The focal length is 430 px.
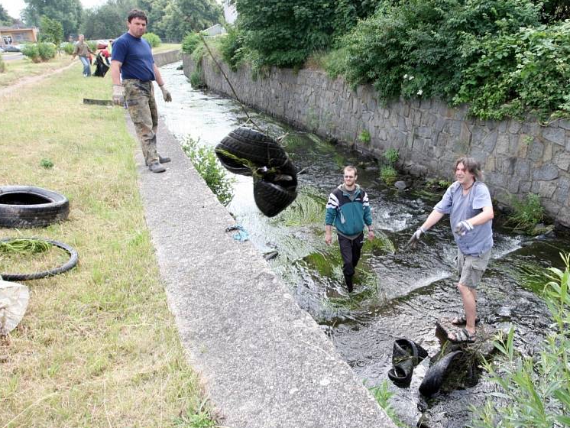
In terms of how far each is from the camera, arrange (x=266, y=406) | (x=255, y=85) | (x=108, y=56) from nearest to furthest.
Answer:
(x=266, y=406) < (x=255, y=85) < (x=108, y=56)

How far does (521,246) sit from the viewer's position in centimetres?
607

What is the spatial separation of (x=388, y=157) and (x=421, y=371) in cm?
660

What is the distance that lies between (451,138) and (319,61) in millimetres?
6833

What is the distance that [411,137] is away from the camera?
9318mm

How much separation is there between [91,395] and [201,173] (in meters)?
5.35

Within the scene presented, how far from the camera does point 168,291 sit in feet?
11.6

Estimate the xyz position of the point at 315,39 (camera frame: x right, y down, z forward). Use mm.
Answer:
(998, -5618, 13925)

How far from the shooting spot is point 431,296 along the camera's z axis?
5.03 m

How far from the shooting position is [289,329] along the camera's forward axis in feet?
10.1

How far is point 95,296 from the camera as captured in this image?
3390 mm

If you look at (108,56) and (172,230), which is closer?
(172,230)

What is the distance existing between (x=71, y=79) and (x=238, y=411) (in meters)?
21.9

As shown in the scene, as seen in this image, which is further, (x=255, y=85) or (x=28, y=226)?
(x=255, y=85)

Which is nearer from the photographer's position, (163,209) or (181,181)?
(163,209)

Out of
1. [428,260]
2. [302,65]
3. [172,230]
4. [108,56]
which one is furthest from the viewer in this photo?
[108,56]

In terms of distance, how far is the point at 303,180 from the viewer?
9.46 metres

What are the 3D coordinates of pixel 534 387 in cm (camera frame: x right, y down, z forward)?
(120, 83, 206)

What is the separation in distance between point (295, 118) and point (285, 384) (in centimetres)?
1333

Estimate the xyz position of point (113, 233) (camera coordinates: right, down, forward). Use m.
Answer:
(-1.81, 0.21, 4.57)

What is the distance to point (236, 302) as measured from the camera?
3.41m

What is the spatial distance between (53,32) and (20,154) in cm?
4270

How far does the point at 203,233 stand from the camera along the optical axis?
4699mm
